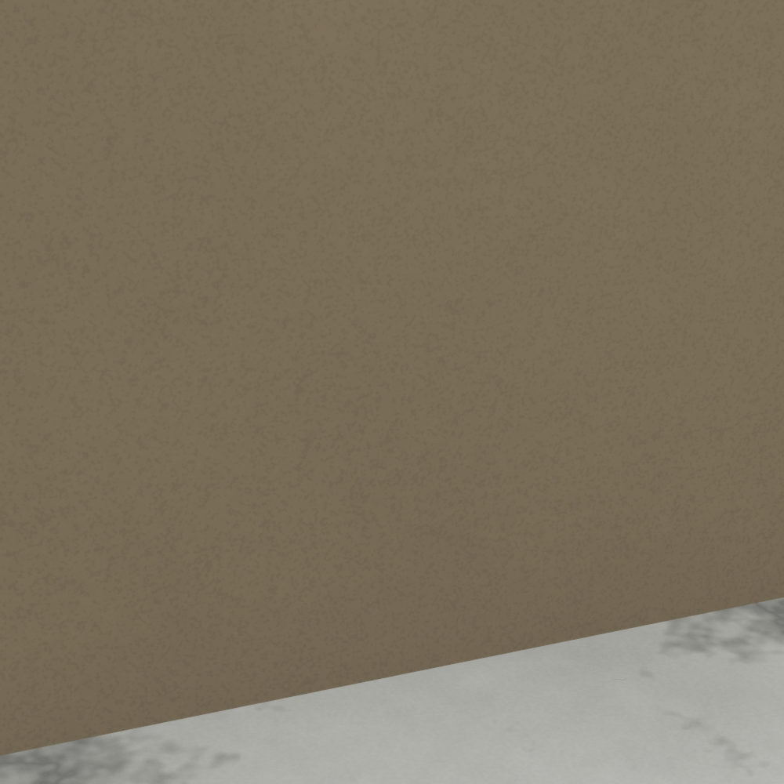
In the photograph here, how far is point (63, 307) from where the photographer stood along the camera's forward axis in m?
0.309

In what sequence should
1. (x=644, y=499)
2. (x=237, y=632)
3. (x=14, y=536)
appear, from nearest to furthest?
(x=14, y=536), (x=237, y=632), (x=644, y=499)

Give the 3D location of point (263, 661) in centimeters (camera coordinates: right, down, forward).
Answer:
(-2.5, 5.3, 35.0)

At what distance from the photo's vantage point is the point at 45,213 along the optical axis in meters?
0.301

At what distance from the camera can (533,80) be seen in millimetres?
326

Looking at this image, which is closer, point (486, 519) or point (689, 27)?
point (689, 27)

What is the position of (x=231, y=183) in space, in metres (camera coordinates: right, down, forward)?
(-0.028, -0.037, 0.312)

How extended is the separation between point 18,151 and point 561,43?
3.96 inches

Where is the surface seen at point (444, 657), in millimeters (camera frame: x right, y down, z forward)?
(11, 55, 366)

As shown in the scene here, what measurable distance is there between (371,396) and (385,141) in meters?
0.049

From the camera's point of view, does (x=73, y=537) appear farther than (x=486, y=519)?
No

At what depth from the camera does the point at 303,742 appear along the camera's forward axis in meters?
0.341

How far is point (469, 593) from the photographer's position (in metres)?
0.363

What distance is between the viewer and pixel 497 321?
34.2 centimetres

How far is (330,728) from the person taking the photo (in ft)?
1.132

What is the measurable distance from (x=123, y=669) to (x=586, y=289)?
4.54 inches

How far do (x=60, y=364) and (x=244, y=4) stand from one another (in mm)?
70

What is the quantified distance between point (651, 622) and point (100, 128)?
0.164 m

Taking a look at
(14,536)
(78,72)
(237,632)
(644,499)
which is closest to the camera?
(78,72)

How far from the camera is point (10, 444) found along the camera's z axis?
314 mm

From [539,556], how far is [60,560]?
0.099 metres

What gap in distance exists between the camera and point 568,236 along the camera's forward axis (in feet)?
1.119

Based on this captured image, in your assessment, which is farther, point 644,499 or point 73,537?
point 644,499
